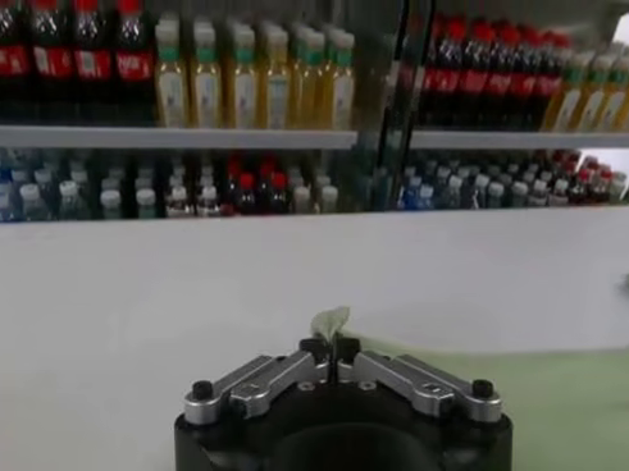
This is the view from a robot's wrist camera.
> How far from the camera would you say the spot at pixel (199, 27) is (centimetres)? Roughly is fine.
82
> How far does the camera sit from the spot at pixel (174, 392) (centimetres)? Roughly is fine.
24
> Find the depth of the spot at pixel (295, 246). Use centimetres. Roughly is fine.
39
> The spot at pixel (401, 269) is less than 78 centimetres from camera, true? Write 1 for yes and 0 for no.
1
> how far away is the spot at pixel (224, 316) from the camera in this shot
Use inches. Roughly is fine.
12
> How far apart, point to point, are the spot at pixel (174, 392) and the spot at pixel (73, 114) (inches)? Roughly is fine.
30
